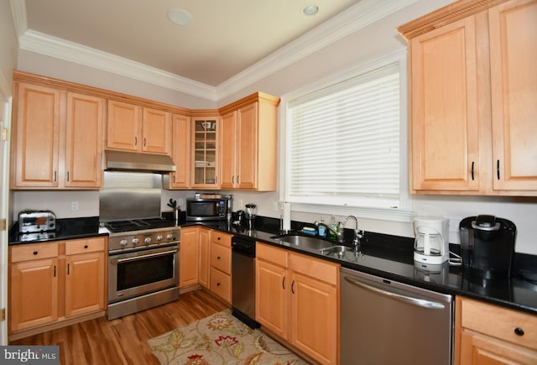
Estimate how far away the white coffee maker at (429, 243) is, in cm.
169.2
